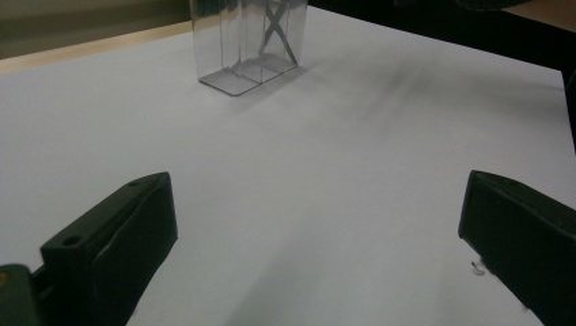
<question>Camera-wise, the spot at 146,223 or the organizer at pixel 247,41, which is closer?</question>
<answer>spot at 146,223</answer>
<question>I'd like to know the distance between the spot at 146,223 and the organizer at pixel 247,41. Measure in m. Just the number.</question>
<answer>0.248</answer>
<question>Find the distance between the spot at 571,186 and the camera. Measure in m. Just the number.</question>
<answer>0.251</answer>
